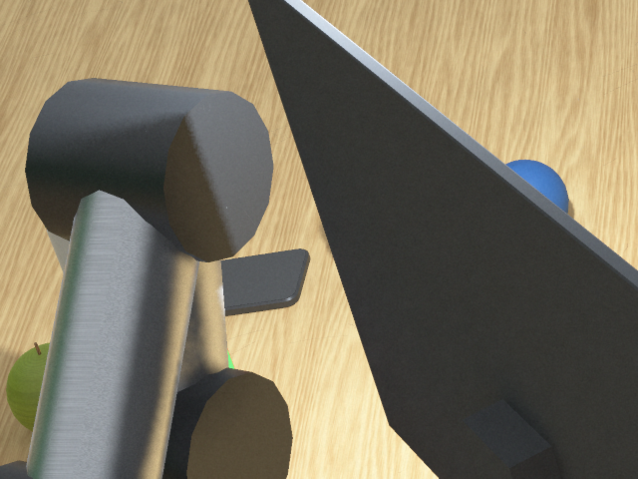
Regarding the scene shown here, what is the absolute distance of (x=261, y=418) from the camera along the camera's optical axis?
66.29 inches

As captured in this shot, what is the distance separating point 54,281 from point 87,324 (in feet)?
2.038

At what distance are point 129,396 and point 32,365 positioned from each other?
420mm

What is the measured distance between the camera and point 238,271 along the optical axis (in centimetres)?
211.2

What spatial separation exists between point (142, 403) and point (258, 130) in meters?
0.195

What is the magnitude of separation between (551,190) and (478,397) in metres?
0.575

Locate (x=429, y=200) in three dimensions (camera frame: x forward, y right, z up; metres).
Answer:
(1.363, 0.056, 0.020)

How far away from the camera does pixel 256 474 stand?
5.531 ft

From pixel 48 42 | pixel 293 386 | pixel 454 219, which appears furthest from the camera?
pixel 48 42

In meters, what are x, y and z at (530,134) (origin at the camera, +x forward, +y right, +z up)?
(2.181, 0.174, 0.086)

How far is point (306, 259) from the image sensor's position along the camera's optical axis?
82.73 inches

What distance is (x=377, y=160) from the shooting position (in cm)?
142.2

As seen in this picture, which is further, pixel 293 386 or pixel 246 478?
pixel 293 386

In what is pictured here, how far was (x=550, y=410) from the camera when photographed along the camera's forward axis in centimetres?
133.1

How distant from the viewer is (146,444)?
5.136 feet

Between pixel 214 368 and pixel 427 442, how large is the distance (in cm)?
14.9

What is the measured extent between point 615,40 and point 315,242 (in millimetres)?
339

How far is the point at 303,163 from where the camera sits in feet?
5.180

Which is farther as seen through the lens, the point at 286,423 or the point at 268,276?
the point at 268,276

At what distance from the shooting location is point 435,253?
1.399 meters

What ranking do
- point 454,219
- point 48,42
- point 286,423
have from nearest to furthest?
point 454,219, point 286,423, point 48,42

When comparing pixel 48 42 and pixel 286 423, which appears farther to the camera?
pixel 48 42

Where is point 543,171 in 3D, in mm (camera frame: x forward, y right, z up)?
(2011, 170, 52)
